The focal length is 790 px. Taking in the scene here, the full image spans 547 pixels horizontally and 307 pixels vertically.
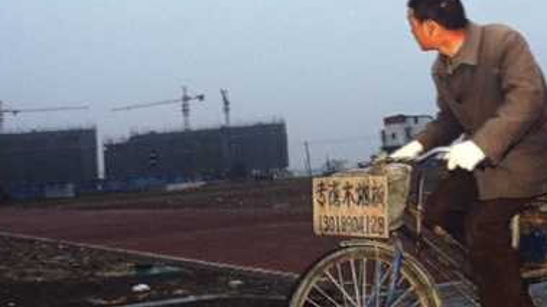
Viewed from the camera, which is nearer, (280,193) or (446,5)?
(446,5)

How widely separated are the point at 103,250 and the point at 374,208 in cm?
892

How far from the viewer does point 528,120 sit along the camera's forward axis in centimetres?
313

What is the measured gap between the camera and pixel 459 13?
3.34 meters

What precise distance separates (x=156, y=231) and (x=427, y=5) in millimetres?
12360

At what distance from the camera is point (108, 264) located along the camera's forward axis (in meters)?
9.29

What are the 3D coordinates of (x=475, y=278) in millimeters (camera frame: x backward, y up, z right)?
(-3337, -526, 850)

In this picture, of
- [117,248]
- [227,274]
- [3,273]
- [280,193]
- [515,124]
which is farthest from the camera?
[280,193]

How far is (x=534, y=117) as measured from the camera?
3.16m

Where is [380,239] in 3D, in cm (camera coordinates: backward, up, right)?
(-332, -36, 45)

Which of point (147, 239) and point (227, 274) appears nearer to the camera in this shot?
point (227, 274)

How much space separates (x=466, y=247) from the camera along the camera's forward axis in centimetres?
353

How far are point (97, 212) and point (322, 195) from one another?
2712cm

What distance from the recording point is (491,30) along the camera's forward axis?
3.34 m

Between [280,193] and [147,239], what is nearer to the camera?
[147,239]

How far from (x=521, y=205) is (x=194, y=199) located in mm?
34223

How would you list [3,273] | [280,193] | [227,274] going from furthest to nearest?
[280,193]
[3,273]
[227,274]

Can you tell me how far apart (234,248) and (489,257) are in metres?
7.25

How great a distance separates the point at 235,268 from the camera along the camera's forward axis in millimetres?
7964

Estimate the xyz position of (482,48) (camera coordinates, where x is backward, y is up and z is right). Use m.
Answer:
(-3.36, 0.45, 0.90)

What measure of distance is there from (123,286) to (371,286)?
13.7 ft

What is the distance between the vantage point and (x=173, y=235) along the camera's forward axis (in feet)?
44.7

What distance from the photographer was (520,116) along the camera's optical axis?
10.2 feet
